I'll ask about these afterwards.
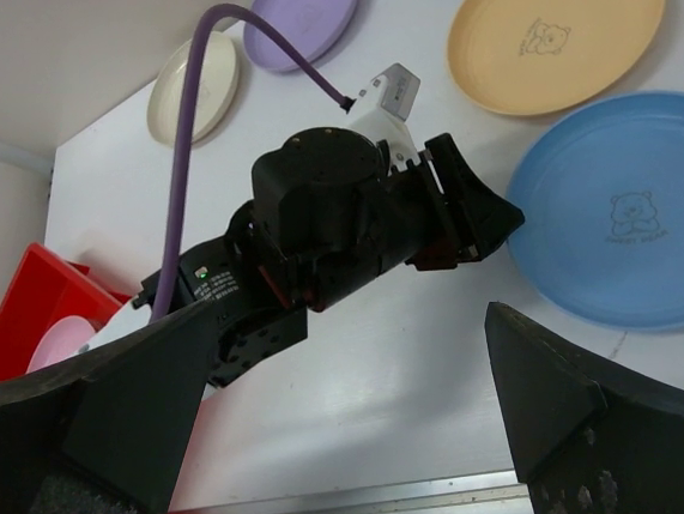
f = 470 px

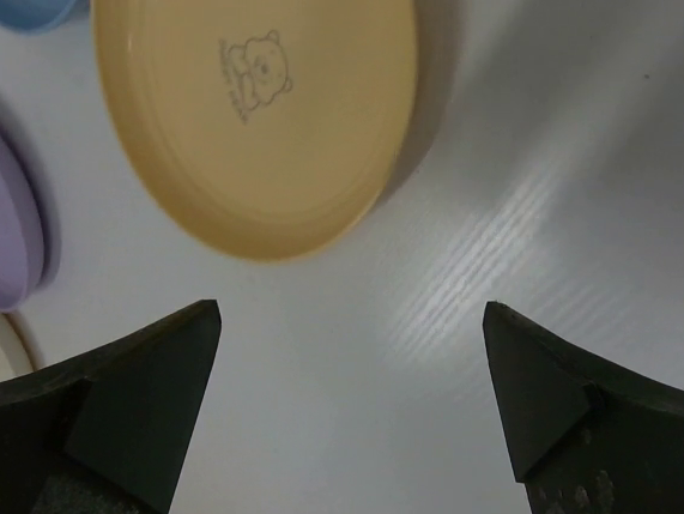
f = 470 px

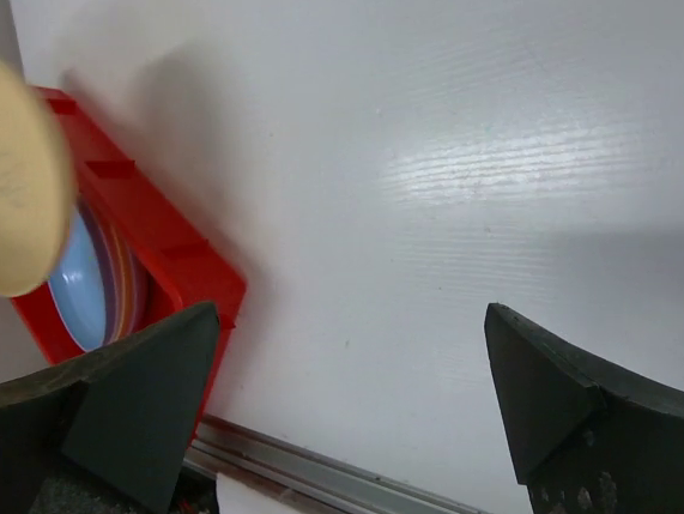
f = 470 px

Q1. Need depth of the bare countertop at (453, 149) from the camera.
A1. ~28.4 cm

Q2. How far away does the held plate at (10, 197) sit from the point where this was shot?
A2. ~39.0 cm

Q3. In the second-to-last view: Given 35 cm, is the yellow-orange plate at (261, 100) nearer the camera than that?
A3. Yes

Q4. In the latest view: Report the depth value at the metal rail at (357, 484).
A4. ~40.1 cm

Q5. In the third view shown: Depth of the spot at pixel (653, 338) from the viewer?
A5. ~23.1 cm

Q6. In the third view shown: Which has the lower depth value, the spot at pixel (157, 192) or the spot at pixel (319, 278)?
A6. The spot at pixel (319, 278)

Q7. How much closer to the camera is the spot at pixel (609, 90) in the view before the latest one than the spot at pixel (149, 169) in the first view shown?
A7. 61.8 cm

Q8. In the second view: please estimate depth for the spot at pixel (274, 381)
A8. ~32.2 cm

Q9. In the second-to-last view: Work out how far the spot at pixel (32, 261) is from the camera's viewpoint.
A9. ~41.3 cm

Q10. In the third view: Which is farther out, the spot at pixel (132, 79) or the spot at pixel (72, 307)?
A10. The spot at pixel (72, 307)

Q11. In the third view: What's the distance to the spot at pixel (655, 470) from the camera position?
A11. ~5.8 cm

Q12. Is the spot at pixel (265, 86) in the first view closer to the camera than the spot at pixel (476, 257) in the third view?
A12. No

